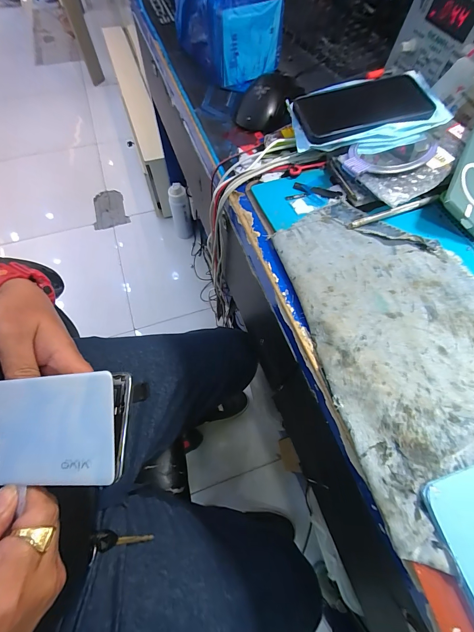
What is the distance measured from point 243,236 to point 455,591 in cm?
36.1

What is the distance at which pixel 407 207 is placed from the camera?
13.56 inches

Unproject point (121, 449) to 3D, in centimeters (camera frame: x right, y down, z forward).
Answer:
(-8.0, 9.3, 20.0)

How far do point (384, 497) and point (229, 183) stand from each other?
14.53 inches

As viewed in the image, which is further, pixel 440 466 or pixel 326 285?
pixel 326 285

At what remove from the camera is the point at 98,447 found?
0.194 metres

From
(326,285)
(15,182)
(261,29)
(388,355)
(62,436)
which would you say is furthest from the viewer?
(15,182)

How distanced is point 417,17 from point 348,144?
220 mm

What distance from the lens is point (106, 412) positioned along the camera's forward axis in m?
0.197

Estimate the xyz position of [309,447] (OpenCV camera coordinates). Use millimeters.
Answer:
(105, 190, 422)

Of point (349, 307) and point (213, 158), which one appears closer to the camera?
point (349, 307)

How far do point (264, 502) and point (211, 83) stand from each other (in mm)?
1050

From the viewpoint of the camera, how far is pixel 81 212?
6.256 ft

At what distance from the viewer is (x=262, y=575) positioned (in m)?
0.395

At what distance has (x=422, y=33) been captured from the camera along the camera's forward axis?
1.260ft

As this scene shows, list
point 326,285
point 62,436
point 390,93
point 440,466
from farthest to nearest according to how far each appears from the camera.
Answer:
point 390,93, point 326,285, point 440,466, point 62,436

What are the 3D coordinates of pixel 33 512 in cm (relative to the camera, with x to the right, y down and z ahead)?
(-13.4, 12.9, 18.9)

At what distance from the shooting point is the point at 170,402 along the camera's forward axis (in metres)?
0.467

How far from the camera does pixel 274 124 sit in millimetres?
426

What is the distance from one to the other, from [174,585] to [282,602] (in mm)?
142

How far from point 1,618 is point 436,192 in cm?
52.7

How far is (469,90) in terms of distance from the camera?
36.4cm

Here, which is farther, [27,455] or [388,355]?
[388,355]
